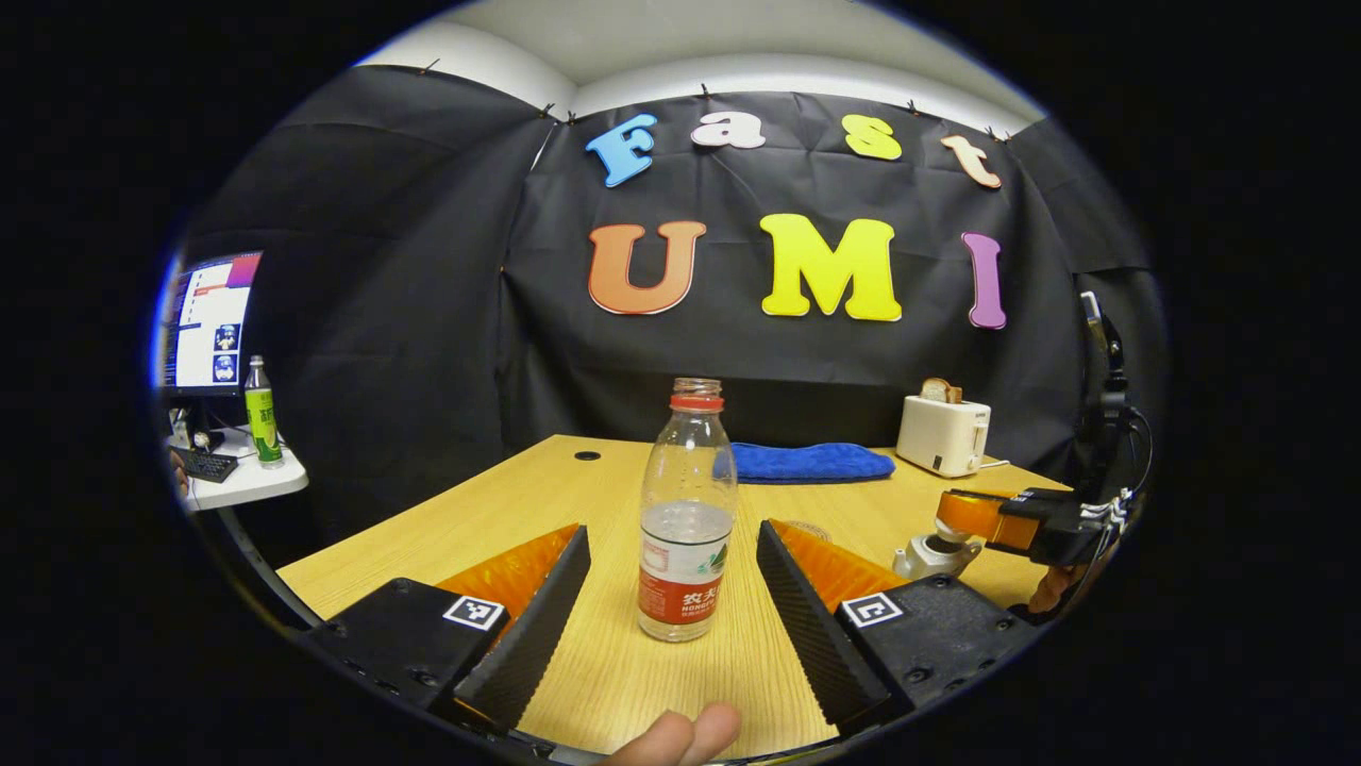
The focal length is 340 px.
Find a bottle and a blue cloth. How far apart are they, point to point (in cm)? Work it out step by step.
Bottle: pixel (692, 469), depth ≈ 16.9 cm
Blue cloth: pixel (820, 464), depth ≈ 53.7 cm
Difference across the image ≈ 25.5 cm
Depth difference = 53.7 - 16.9 = 36.8 cm
Straight-line distance = sqrt(difference across the image^2 + depth difference^2) = sqrt(25.5^2 + 36.8^2) = 44.8 cm
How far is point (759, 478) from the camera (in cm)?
52.6
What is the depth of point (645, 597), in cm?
17.9
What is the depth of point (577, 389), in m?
0.79
